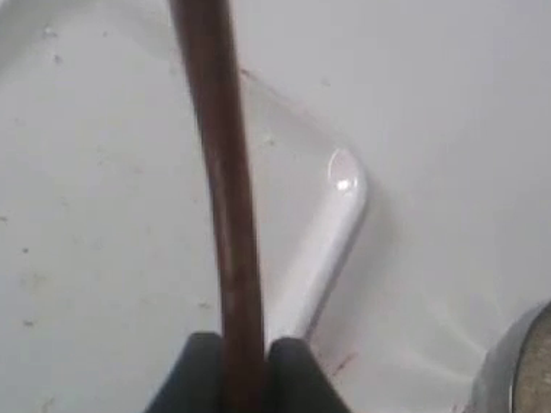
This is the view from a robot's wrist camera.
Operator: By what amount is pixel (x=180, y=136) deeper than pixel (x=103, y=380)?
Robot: 6.5 cm.
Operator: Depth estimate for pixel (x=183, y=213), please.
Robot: 33.3 cm.
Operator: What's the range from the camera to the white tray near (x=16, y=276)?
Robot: 29.4 cm.
